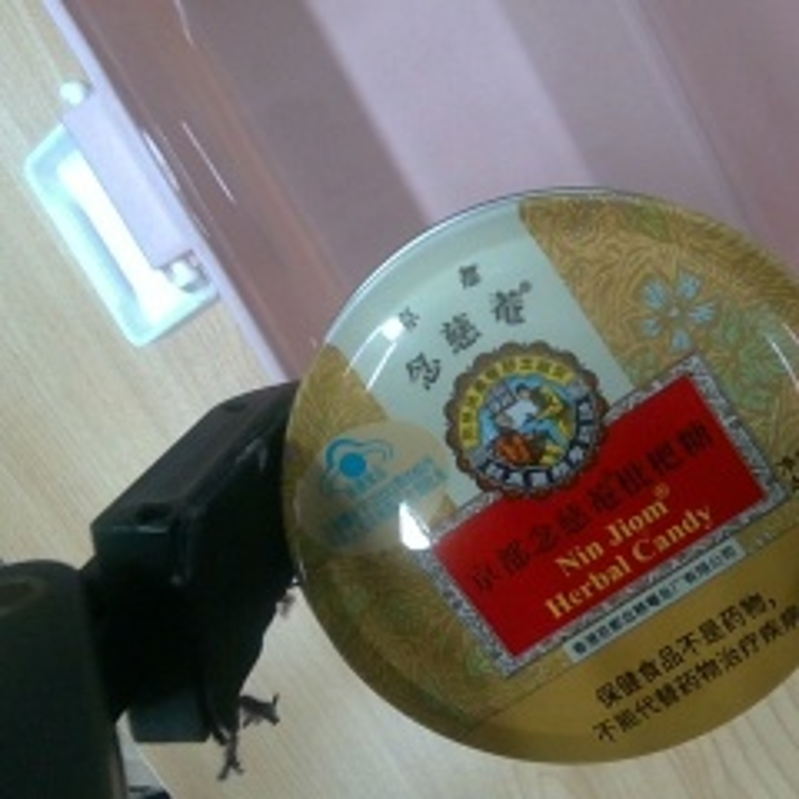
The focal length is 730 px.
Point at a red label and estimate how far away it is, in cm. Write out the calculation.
Position in the image: (544, 557)
Edges: (472, 600), (726, 435)
Apparent span = sqrt((726 - 472)^2 + (600 - 435)^2) = 303 px
Actual span: about 3.3 cm
Distance = focal length * actual span / apparent span = 730 * 3.3 / 303 = 8.0 cm
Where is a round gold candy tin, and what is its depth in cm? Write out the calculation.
Position in the image: (577, 474)
Edges: (372, 684), (786, 270)
Apparent span = sqrt((786 - 372)^2 + (684 - 270)^2) = 585 px
Actual span: about 6.5 cm
Distance = focal length * actual span / apparent span = 730 * 6.5 / 585 = 8.1 cm
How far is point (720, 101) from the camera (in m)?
0.249
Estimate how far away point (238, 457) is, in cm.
7.8
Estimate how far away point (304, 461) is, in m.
0.080
